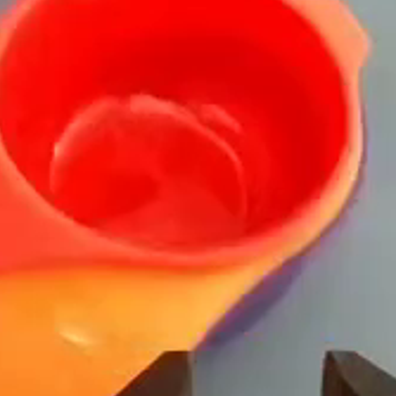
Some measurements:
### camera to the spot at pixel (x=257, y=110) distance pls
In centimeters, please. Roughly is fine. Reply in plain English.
In camera coordinates, the spot at pixel (x=257, y=110) has a depth of 19 cm.

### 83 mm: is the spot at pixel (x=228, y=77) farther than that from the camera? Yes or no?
yes

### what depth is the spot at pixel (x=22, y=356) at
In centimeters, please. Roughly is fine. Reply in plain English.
From the lens, the spot at pixel (x=22, y=356) is about 15 cm away.

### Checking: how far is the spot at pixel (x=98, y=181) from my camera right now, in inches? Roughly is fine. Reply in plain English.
The spot at pixel (x=98, y=181) lies at roughly 8 in from the camera.

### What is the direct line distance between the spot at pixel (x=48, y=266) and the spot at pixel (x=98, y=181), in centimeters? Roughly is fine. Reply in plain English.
The spot at pixel (x=98, y=181) lies at a distance from the spot at pixel (x=48, y=266) of about 5 cm.

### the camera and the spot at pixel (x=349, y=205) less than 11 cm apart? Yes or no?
no

